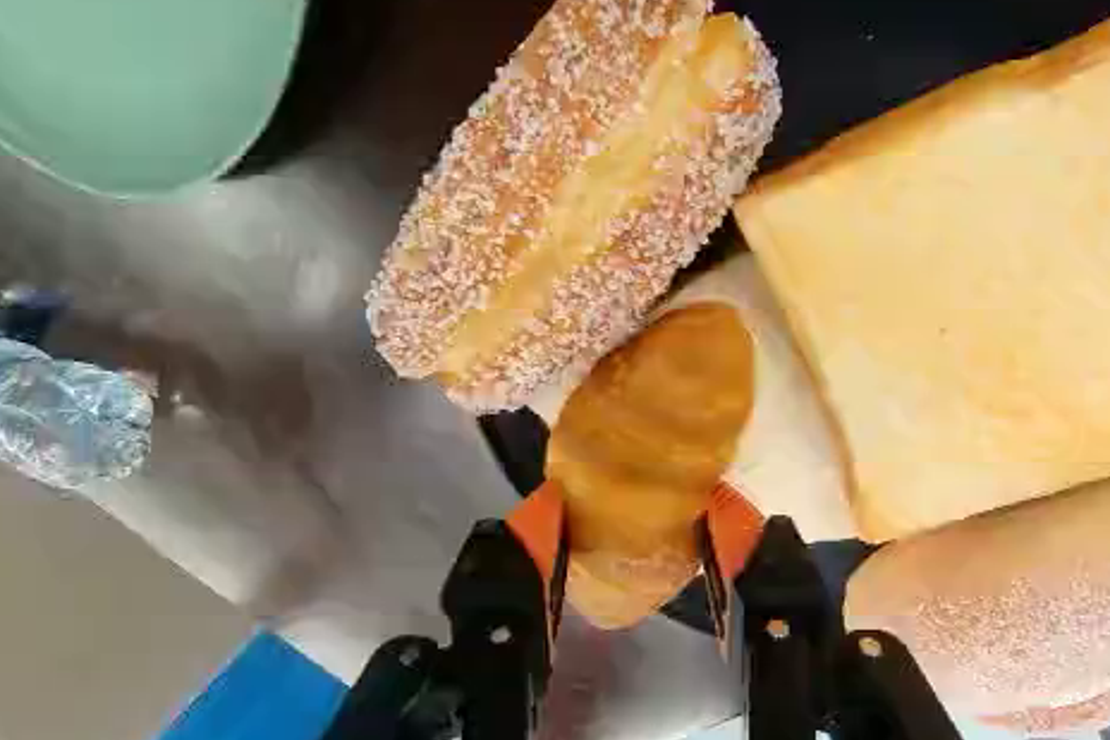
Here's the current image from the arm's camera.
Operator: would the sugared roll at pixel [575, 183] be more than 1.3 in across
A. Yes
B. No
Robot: A
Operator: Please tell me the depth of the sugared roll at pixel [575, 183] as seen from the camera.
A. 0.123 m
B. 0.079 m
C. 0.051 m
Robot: A
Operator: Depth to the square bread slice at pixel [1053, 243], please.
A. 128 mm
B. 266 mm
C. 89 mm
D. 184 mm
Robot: A
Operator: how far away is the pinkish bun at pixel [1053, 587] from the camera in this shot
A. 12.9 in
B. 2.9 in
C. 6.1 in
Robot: C
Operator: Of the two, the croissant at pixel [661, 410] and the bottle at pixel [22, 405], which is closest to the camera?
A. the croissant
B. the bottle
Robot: A
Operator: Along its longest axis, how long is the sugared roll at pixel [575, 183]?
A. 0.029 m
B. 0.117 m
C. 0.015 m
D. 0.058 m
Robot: B
